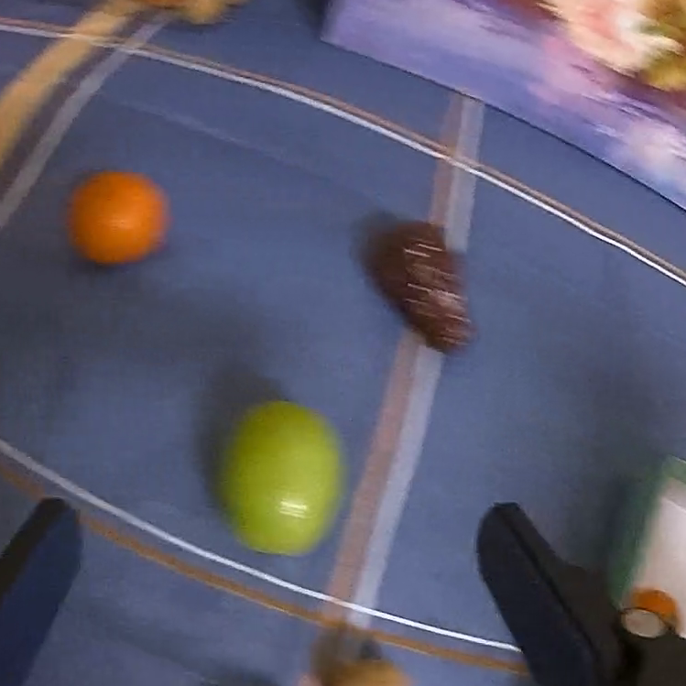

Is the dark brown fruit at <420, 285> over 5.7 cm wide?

no

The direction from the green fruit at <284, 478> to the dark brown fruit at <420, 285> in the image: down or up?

up

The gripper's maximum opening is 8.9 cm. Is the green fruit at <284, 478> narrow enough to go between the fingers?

yes

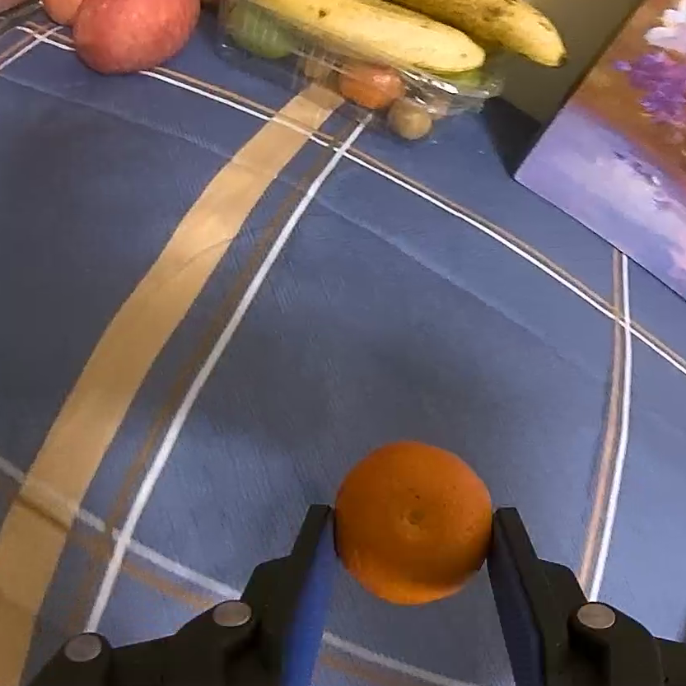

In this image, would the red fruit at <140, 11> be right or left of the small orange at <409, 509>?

left

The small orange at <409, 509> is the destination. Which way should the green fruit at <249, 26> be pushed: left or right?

right

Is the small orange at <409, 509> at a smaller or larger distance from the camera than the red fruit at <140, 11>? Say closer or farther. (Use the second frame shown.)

closer

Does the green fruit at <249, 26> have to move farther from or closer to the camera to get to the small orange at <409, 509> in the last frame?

closer

